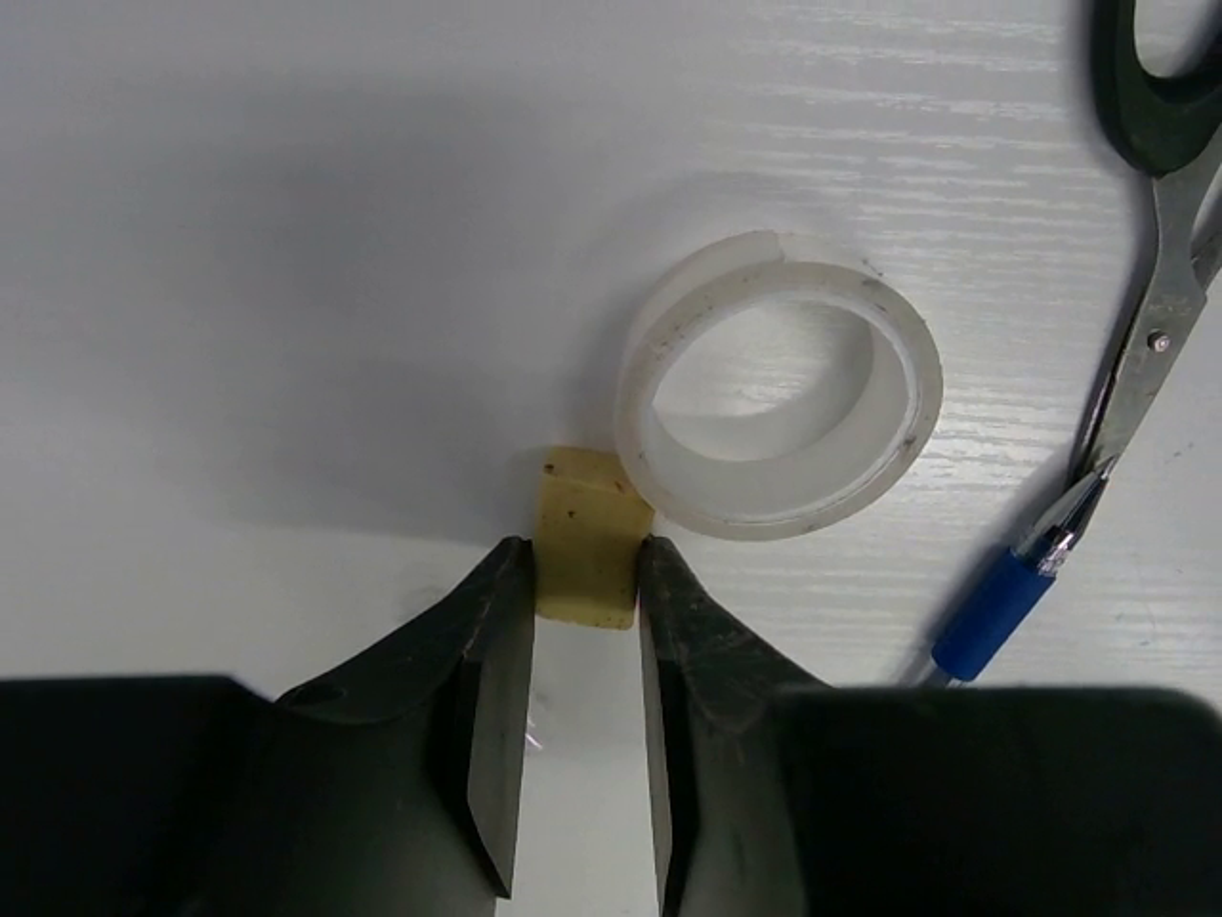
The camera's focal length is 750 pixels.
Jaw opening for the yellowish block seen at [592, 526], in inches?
0.8 inches
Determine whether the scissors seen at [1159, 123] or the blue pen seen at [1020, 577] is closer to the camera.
the scissors
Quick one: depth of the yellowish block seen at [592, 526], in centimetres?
13.6 centimetres
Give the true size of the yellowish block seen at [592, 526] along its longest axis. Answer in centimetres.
3.3 centimetres
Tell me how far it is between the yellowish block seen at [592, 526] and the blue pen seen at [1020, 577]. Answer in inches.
3.3 inches
